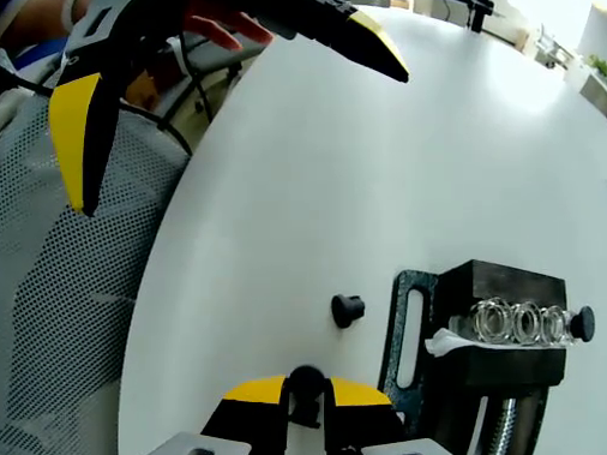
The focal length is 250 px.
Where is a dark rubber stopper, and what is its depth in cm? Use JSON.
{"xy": [347, 310], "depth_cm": 13.2}
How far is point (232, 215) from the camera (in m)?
0.177
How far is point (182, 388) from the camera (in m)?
0.137
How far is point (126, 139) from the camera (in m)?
0.161
